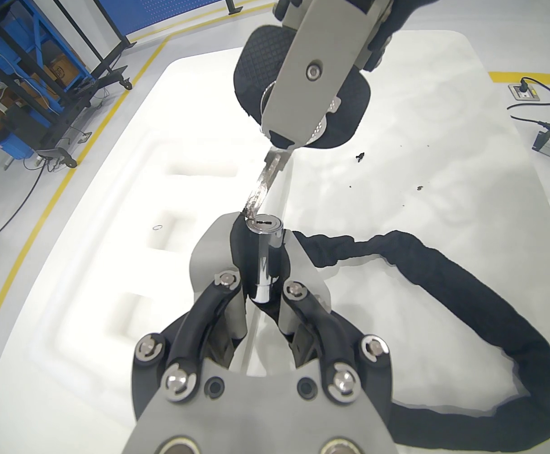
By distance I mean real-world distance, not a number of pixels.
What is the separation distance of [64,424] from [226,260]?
264 mm

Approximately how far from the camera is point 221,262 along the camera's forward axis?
3.88 inches

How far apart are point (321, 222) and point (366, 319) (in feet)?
0.333

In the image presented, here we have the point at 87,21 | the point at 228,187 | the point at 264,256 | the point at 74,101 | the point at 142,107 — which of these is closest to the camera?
the point at 264,256

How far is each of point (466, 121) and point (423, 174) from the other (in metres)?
0.108

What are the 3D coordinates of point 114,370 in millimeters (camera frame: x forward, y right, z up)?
(159, -132, -119)

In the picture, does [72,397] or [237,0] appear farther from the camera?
[237,0]

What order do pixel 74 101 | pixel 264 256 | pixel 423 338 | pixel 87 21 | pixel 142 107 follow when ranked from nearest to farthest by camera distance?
pixel 264 256, pixel 423 338, pixel 142 107, pixel 74 101, pixel 87 21

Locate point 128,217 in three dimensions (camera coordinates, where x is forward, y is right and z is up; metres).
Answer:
(0.236, -0.168, 0.011)

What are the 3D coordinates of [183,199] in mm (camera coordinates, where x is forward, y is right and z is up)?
(238, -103, 31)

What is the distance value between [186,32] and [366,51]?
3.208 m

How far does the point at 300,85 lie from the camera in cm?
7.5

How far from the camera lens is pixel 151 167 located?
27.0cm

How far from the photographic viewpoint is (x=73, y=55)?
1983mm

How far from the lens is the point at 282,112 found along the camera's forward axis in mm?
82

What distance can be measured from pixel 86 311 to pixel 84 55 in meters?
3.379

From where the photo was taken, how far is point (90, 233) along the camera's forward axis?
0.221 meters

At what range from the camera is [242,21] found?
6.773ft

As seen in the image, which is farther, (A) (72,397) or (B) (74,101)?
(B) (74,101)

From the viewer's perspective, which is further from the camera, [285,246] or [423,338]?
[423,338]

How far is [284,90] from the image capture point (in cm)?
7.7

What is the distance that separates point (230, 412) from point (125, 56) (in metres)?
3.722

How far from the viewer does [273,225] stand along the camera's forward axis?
102 mm
